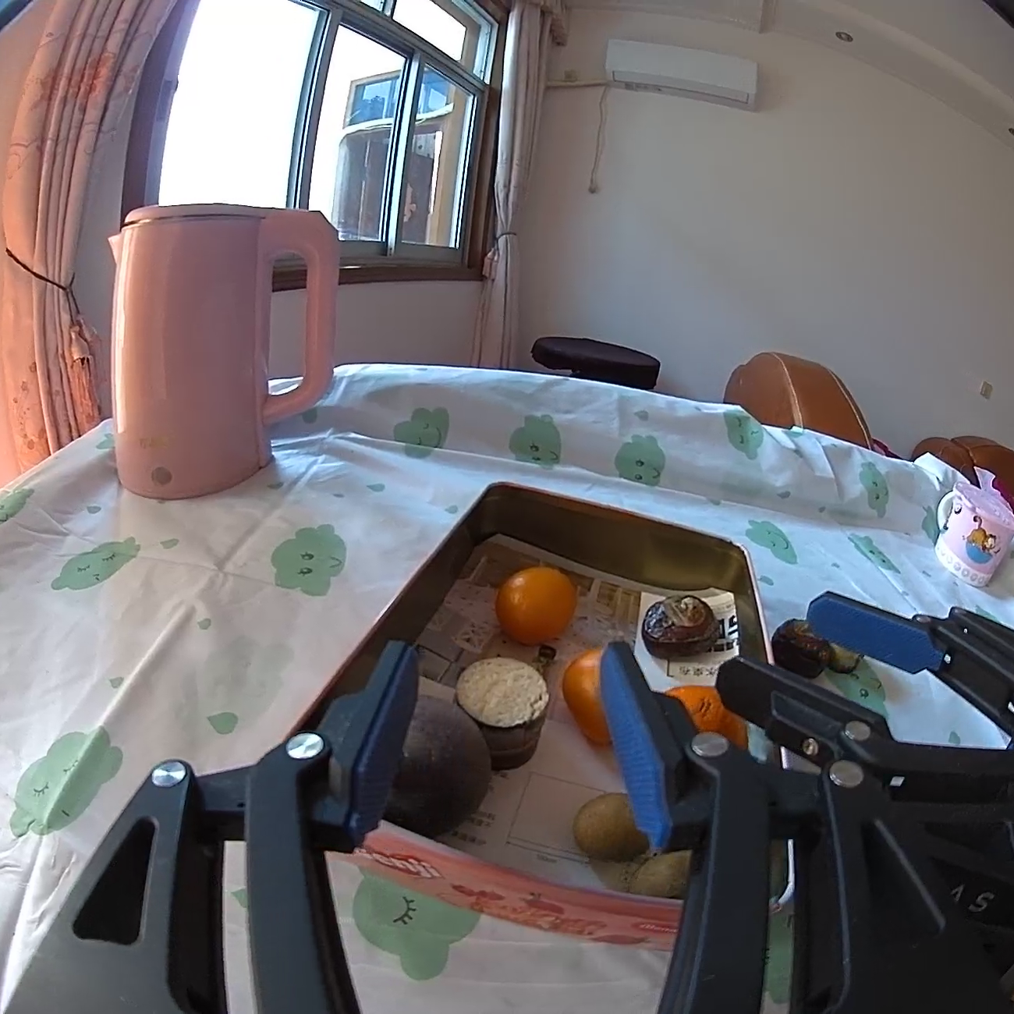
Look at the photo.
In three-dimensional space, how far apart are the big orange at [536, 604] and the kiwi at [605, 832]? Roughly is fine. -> 4 inches
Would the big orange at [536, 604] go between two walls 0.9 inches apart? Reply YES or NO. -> NO
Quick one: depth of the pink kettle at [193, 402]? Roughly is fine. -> 11 inches
